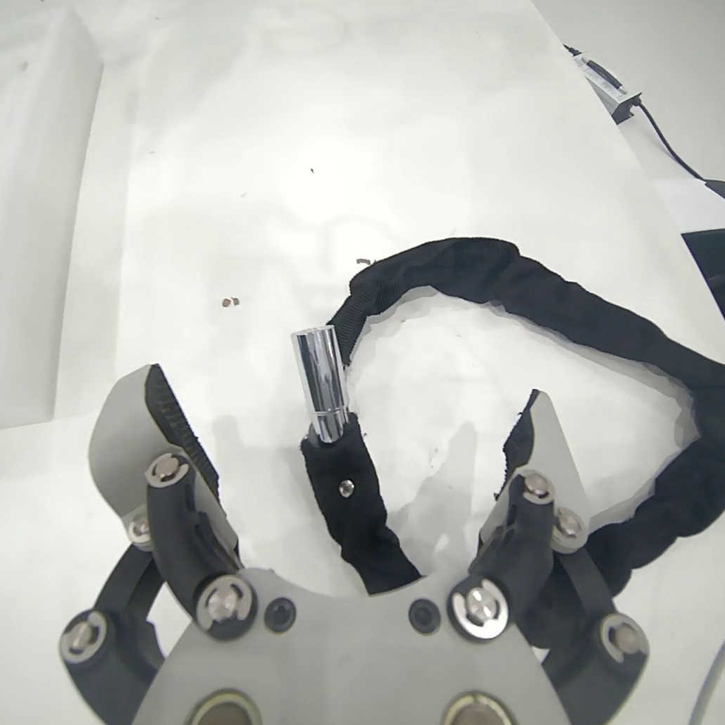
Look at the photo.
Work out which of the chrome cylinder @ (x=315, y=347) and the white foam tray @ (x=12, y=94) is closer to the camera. The chrome cylinder.
